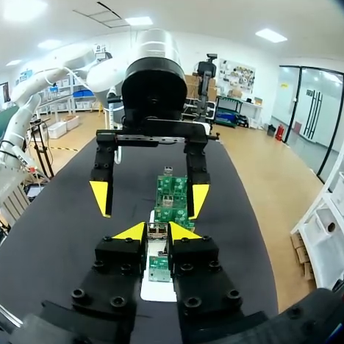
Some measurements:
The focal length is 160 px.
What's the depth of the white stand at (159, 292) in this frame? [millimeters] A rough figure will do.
Around 218 mm.
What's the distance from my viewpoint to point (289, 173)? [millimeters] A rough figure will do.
It's 2091 mm away.
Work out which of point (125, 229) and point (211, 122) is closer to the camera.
It's point (125, 229).
